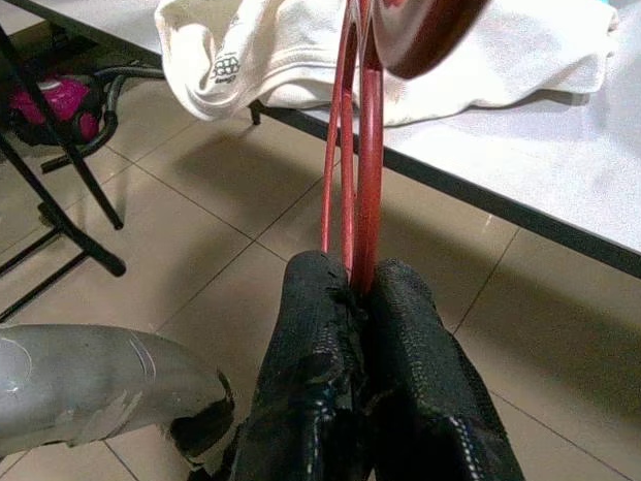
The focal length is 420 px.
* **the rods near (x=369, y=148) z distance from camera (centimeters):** 7.1
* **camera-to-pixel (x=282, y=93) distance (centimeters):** 28.9
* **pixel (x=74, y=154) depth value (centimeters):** 101.6
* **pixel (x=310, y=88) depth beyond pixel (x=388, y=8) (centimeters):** 22.0
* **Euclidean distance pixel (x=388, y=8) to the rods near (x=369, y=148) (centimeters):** 2.1
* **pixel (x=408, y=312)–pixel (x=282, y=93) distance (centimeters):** 25.0
